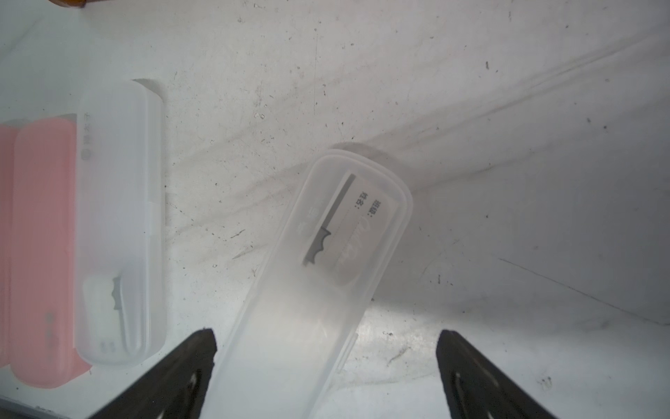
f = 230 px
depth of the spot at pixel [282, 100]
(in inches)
7.1 inches

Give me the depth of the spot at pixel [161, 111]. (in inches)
8.0 inches

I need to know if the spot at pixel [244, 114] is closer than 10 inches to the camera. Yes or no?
yes

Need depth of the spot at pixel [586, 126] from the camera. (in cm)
14.0 centimetres

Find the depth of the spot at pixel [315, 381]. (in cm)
16.6 centimetres

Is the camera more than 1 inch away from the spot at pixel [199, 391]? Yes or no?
yes

